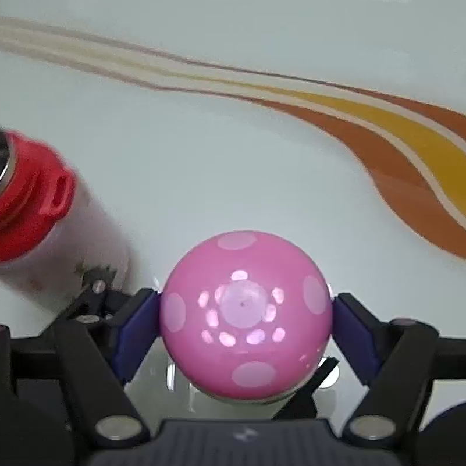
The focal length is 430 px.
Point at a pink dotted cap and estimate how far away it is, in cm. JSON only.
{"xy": [247, 312], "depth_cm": 12.6}
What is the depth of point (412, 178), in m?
0.312
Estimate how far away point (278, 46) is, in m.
0.376
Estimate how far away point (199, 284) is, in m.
0.134
